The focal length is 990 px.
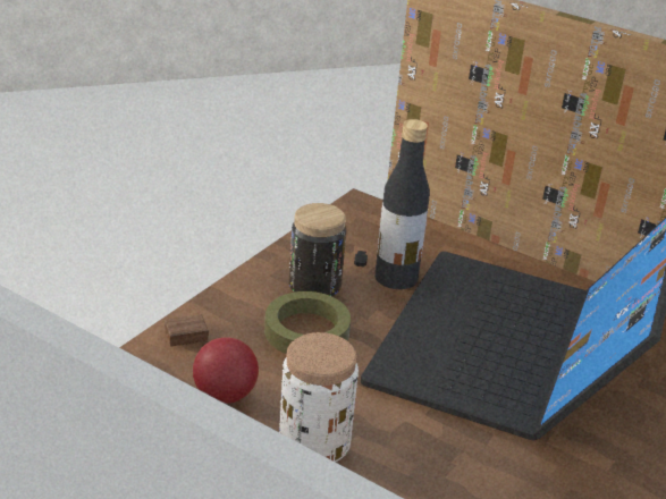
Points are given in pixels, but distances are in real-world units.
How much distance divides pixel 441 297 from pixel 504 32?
1.389ft

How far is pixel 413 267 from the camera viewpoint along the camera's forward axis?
4.354 ft

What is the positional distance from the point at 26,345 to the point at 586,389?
67.1 centimetres

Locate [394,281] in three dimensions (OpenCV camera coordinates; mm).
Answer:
(82, 43, 1333)

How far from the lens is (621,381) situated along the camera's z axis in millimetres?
1206

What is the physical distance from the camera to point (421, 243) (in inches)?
51.83

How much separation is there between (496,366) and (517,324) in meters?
0.098

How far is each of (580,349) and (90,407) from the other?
76.2 cm

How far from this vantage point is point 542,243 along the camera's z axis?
1569 mm

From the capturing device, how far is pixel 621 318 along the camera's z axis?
1116 mm

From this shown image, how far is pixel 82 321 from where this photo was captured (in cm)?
263.9

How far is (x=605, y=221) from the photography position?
1490 millimetres

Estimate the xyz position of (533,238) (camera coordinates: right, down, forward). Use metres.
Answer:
(0.320, -0.017, 1.575)

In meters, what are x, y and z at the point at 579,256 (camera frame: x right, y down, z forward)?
(0.384, 0.012, 1.542)

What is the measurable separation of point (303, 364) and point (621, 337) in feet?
1.143

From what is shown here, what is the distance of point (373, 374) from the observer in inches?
45.92

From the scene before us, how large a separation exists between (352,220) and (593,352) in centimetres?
48.1

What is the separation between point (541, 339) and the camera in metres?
1.245
